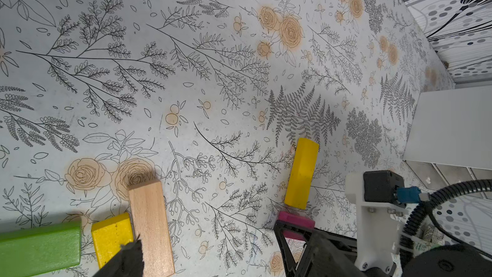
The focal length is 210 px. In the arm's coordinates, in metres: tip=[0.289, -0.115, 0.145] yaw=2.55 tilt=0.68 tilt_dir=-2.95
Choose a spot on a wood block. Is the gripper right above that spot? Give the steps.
Wood block: pixel (145, 195)
Spot straight below the gripper: (158, 185)
Gap right in the image ~ -0.012 m
Gap up in the image ~ -0.007 m
Image right, in the arm's axes = (cos(yaw), sin(yaw)) = (cos(2.55), sin(2.55)) = (-0.830, 0.558)
Image up, in the arm's axes = (-sin(yaw), cos(yaw)) = (-0.558, -0.830)
Move = gap right * image right + gap up * image up = -0.012 * (-0.830, 0.558) + (-0.007) * (-0.558, -0.830) = (0.014, -0.001) m
Target = tip + move = (0.289, -0.115) + (0.014, -0.001) = (0.303, -0.116) m
Length of the move = sqrt(0.014**2 + (-0.001)**2) = 0.014 m
Lined up (within 0.02 m)? 0.014 < 0.02, so yes
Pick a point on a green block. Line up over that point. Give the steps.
Green block: pixel (24, 253)
Spot straight below the gripper: (158, 185)
Gap right in the image ~ -0.098 m
Gap up in the image ~ -0.035 m
Image right, in the arm's axes = (cos(yaw), sin(yaw)) = (cos(2.55), sin(2.55)) = (-0.830, 0.558)
Image up, in the arm's axes = (-sin(yaw), cos(yaw)) = (-0.558, -0.830)
Move = gap right * image right + gap up * image up = -0.098 * (-0.830, 0.558) + (-0.035) * (-0.558, -0.830) = (0.101, -0.026) m
Target = tip + move = (0.289, -0.115) + (0.101, -0.026) = (0.390, -0.141) m
Length of the move = sqrt(0.101**2 + (-0.026)**2) = 0.104 m
Lined up before moving (within 0.02 m)? 0.104 >= 0.02, so no
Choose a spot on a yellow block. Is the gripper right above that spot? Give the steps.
Yellow block: pixel (306, 149)
Spot straight below the gripper: (158, 185)
Gap right in the image ~ 0.203 m
Gap up in the image ~ 0.022 m
Image right, in the arm's axes = (cos(yaw), sin(yaw)) = (cos(2.55), sin(2.55)) = (-0.830, 0.558)
Image up, in the arm's axes = (-sin(yaw), cos(yaw)) = (-0.558, -0.830)
Move = gap right * image right + gap up * image up = 0.203 * (-0.830, 0.558) + 0.022 * (-0.558, -0.830) = (-0.181, 0.095) m
Target = tip + move = (0.289, -0.115) + (-0.181, 0.095) = (0.108, -0.020) m
Length of the move = sqrt((-0.181)**2 + 0.095**2) = 0.204 m
Lined up (within 0.02 m)? 0.204 >= 0.02, so no
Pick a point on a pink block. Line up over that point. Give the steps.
Pink block: pixel (298, 220)
Spot straight below the gripper: (158, 185)
Gap right in the image ~ 0.186 m
Gap up in the image ~ -0.068 m
Image right, in the arm's axes = (cos(yaw), sin(yaw)) = (cos(2.55), sin(2.55)) = (-0.830, 0.558)
Image up, in the arm's axes = (-sin(yaw), cos(yaw)) = (-0.558, -0.830)
Move = gap right * image right + gap up * image up = 0.186 * (-0.830, 0.558) + (-0.068) * (-0.558, -0.830) = (-0.116, 0.160) m
Target = tip + move = (0.289, -0.115) + (-0.116, 0.160) = (0.173, 0.045) m
Length of the move = sqrt((-0.116)**2 + 0.160**2) = 0.198 m
Lined up before moving (within 0.02 m)? 0.198 >= 0.02, so no
